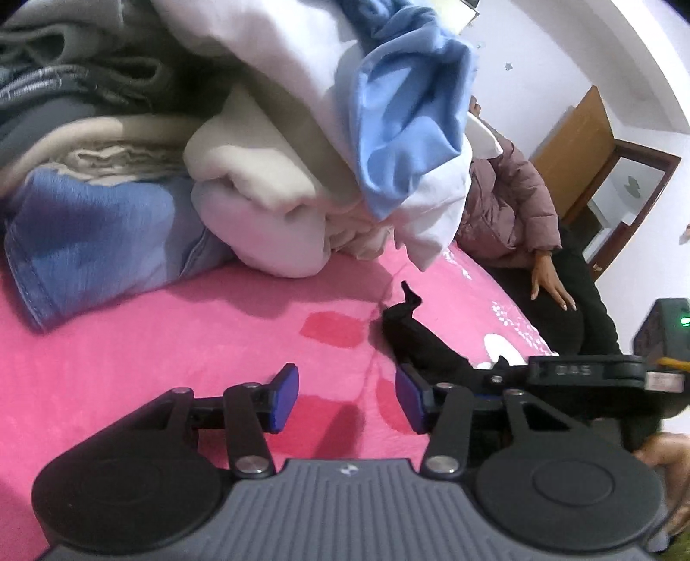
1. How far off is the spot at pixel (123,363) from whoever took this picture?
roughly 10.8 centimeters
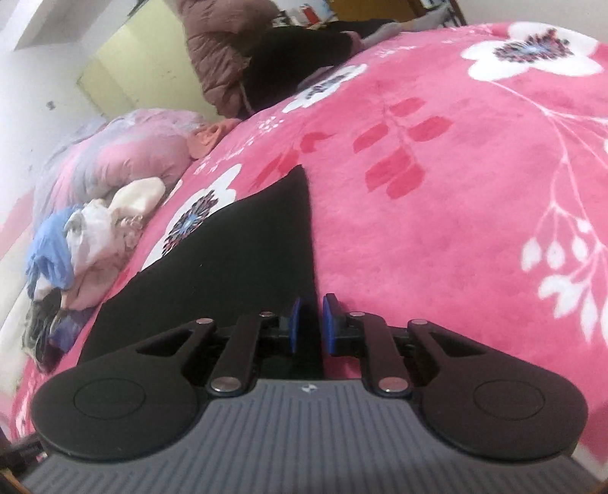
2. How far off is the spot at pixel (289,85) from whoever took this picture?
roughly 77.0 centimeters
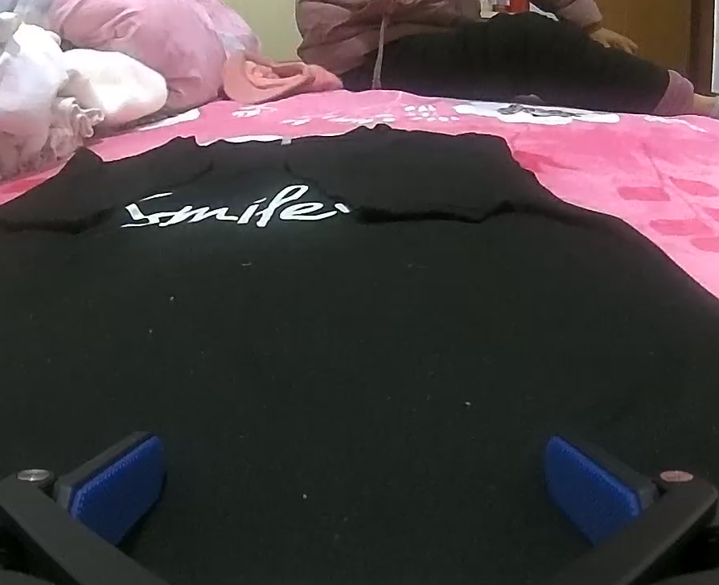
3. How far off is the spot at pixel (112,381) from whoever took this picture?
roughly 17.2 centimeters
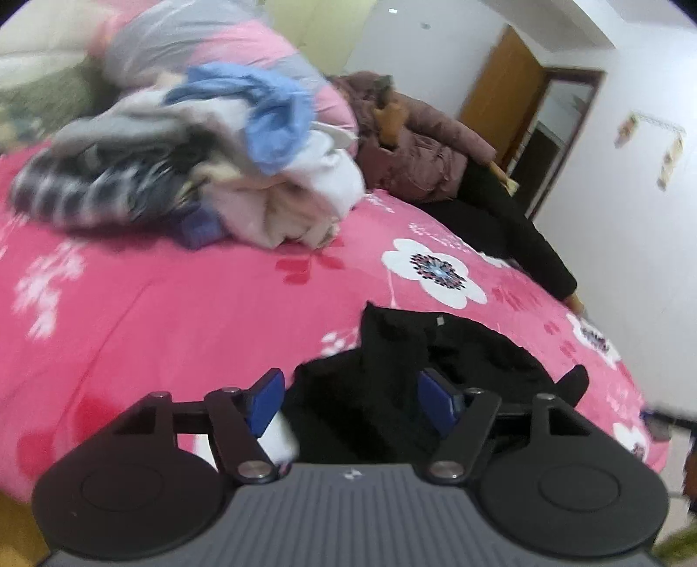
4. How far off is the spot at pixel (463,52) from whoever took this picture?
roughly 187.8 centimeters
